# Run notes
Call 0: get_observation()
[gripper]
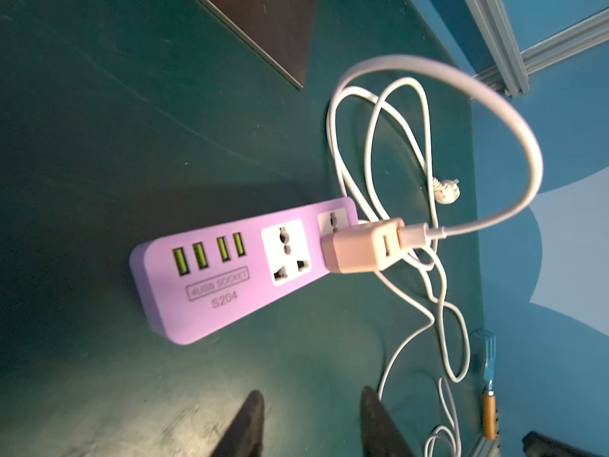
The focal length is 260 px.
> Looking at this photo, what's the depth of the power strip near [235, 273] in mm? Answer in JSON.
{"estimate_mm": 138}
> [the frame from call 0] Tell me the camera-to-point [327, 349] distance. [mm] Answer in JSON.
{"estimate_mm": 218}
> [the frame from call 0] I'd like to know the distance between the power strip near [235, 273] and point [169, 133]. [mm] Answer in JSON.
{"estimate_mm": 84}
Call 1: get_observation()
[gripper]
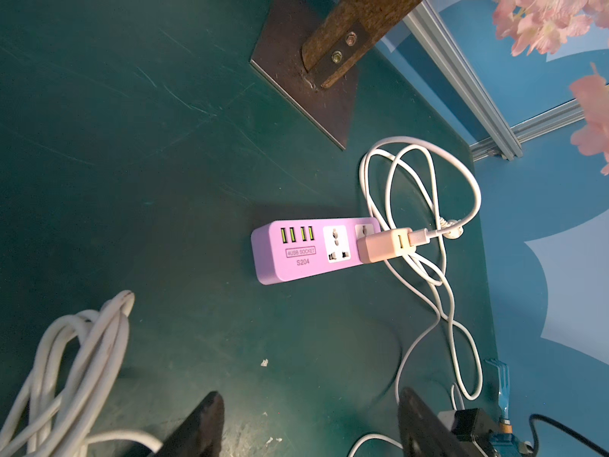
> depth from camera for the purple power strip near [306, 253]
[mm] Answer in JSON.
{"estimate_mm": 226}
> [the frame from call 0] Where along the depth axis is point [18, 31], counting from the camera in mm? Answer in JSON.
{"estimate_mm": 117}
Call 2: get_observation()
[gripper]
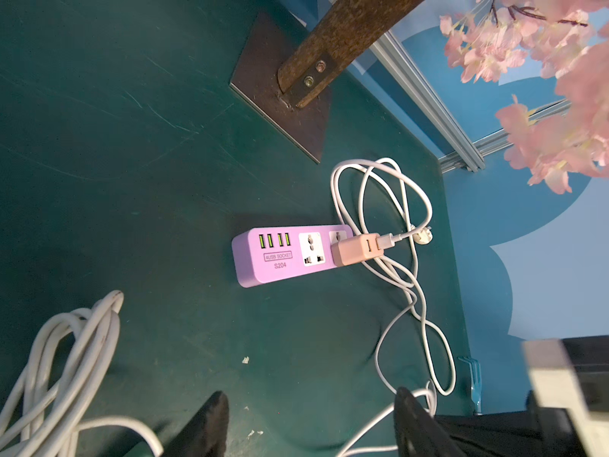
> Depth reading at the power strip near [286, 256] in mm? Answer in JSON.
{"estimate_mm": 249}
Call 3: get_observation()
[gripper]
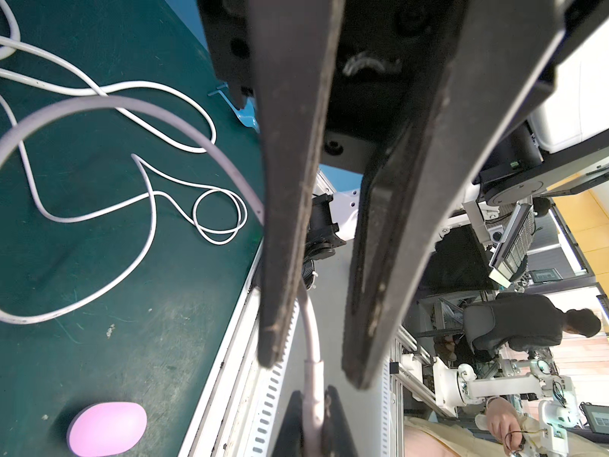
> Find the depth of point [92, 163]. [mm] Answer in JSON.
{"estimate_mm": 313}
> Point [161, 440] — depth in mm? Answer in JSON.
{"estimate_mm": 268}
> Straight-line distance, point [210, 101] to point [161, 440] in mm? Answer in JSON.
{"estimate_mm": 487}
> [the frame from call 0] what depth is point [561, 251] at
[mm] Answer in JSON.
{"estimate_mm": 482}
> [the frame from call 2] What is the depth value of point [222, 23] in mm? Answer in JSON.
{"estimate_mm": 305}
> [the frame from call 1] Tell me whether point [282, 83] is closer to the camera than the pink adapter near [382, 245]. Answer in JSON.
{"estimate": false}
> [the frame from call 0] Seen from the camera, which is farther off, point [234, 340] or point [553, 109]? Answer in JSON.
{"estimate": "point [553, 109]"}
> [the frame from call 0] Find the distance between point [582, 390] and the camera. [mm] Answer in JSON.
{"estimate_mm": 446}
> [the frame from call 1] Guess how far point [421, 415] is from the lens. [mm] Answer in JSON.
{"estimate_mm": 72}
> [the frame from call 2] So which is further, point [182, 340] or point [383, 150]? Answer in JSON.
{"estimate": "point [383, 150]"}
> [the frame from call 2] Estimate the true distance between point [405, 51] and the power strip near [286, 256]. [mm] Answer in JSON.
{"estimate_mm": 396}
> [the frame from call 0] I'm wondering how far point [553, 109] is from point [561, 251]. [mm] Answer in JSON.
{"estimate_mm": 260}
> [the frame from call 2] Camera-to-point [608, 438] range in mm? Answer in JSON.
{"estimate_mm": 121}
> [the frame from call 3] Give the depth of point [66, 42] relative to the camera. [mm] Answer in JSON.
{"estimate_mm": 341}
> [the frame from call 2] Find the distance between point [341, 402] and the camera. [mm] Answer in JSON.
{"estimate_mm": 289}
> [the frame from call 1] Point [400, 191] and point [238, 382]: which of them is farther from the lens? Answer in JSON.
{"estimate": "point [400, 191]"}
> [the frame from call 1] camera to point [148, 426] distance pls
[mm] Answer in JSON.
{"estimate_mm": 157}
